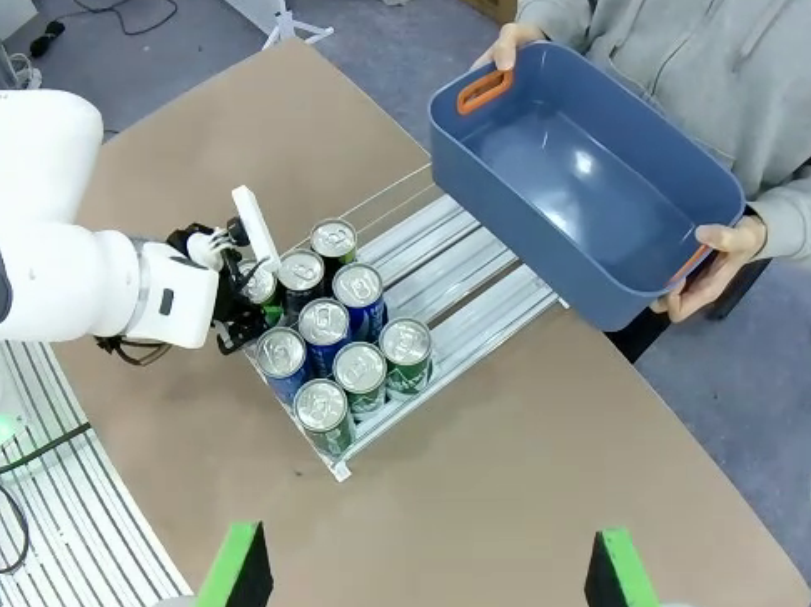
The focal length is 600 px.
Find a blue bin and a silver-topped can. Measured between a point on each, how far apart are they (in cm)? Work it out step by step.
Blue bin: pixel (594, 190), depth ≈ 62.3 cm
Silver-topped can: pixel (361, 362), depth ≈ 57.8 cm
Offset in the image plane ≈ 31.5 cm
Depth offset = 62.3 − 57.8 = 4.5 cm
Total distance = √(offset in the image plane² + depth offset²) = √(31.5² + 4.5²) = 31.8 cm
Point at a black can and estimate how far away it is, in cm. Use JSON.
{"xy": [302, 274], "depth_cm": 62.5}
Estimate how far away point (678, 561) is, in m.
0.663
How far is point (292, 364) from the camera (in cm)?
57.7
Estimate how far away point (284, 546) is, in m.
0.658
